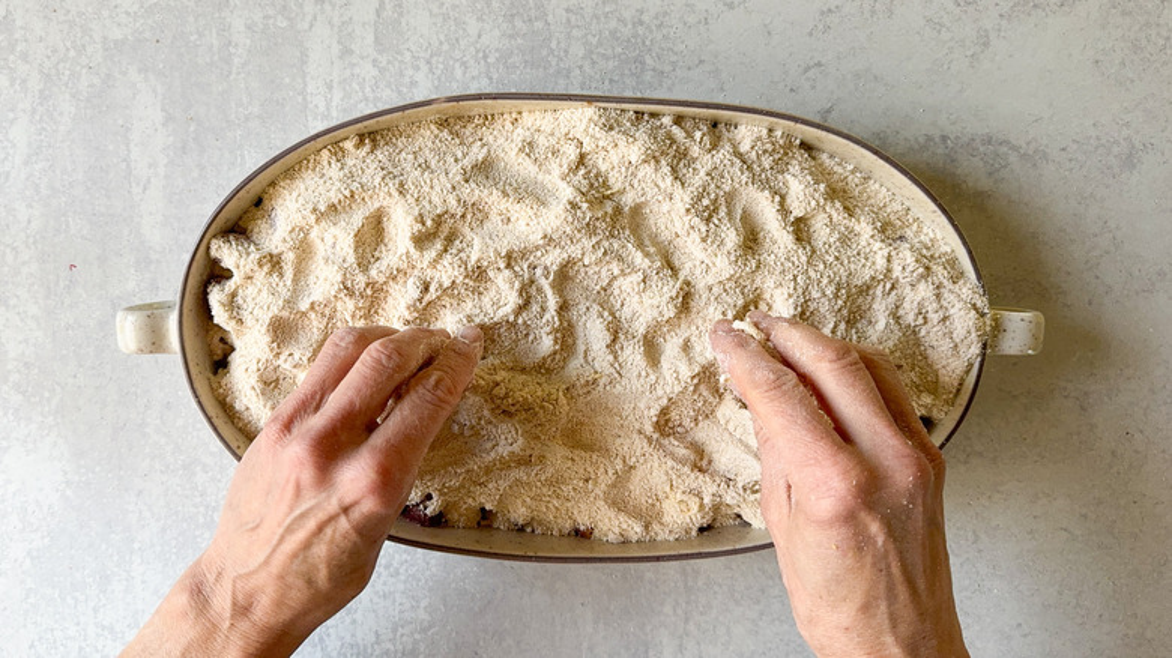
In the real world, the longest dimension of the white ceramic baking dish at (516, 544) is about 42 centimetres.
